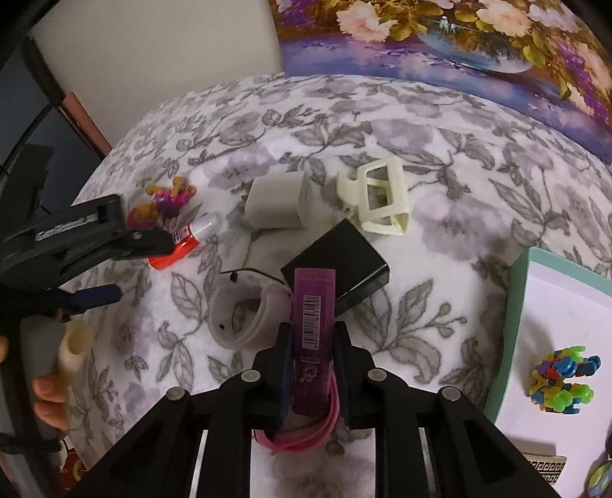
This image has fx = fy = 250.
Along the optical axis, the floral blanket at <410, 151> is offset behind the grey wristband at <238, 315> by 3.6 cm.
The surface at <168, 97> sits 53.9 cm from the camera.
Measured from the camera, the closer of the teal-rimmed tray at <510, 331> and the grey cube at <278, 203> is the teal-rimmed tray.
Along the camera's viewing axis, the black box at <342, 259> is 13.2 cm out.
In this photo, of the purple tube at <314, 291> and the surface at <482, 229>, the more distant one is the surface at <482, 229>.
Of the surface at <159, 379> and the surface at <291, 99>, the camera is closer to the surface at <159, 379>.
